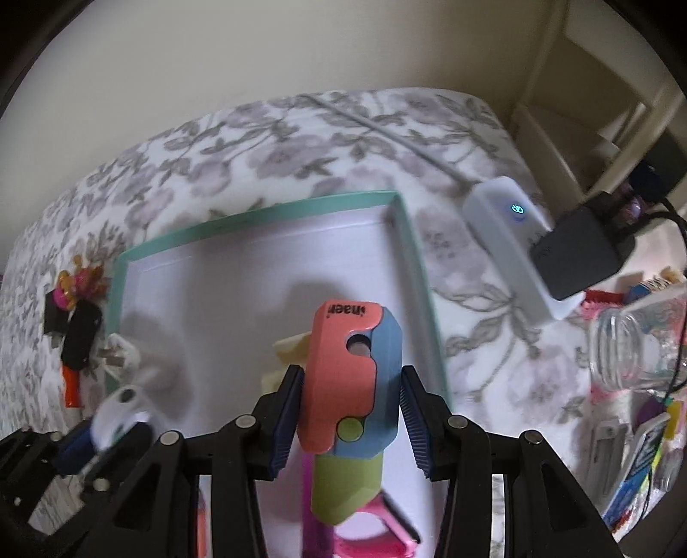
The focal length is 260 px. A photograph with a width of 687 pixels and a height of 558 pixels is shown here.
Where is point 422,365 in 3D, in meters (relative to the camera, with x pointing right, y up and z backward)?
(0.045, -0.038, -0.154)

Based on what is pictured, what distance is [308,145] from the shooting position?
219 mm

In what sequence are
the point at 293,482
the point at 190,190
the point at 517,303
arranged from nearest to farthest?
the point at 293,482 → the point at 517,303 → the point at 190,190

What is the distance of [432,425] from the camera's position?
7.8 cm

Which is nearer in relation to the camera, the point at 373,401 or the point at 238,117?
the point at 373,401

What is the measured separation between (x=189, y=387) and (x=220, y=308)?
0.062 m

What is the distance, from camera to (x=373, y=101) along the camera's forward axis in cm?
24.3

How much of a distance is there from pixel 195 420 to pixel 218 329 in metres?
0.068

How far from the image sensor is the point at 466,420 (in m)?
0.076

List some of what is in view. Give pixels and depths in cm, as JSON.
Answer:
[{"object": "coral-blue-green toy", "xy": [347, 386], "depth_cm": 10.7}]

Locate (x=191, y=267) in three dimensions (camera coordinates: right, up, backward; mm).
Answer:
(-124, 28, -183)

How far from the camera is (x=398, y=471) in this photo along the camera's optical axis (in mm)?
137

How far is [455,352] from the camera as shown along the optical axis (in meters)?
0.161

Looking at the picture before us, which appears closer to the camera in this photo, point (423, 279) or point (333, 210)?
point (423, 279)

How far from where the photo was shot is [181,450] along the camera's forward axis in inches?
2.38

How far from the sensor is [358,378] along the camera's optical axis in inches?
4.25

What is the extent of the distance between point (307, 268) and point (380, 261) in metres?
0.050

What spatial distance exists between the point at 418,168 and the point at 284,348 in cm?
18.6
